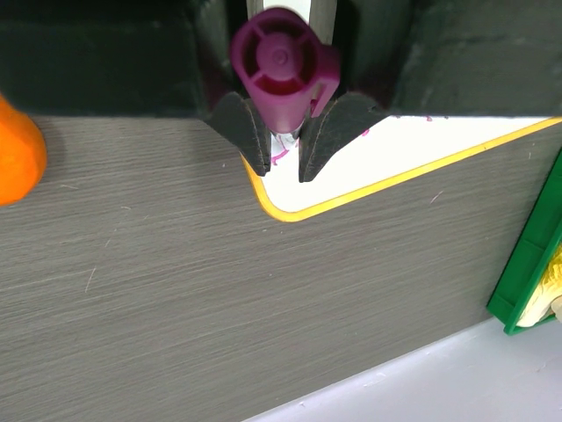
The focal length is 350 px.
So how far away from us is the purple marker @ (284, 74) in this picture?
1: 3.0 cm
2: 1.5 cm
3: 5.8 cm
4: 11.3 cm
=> 3: 5.8 cm
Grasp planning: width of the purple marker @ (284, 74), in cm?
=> 1.5 cm
